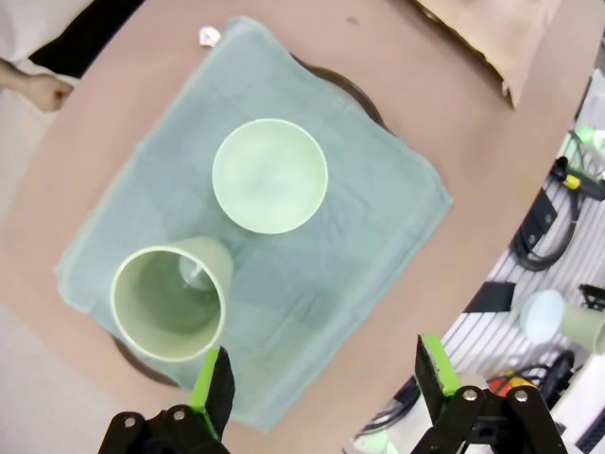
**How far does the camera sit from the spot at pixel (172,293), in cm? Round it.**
Roughly 35 centimetres from the viewpoint.

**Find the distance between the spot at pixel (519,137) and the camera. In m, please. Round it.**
Close to 0.41 metres.

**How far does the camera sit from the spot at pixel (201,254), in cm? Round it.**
Estimated at 26 centimetres.

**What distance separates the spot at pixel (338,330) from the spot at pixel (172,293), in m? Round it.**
About 0.20 metres.

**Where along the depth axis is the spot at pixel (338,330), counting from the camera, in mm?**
412 millimetres or so.

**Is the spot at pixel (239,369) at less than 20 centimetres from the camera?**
No

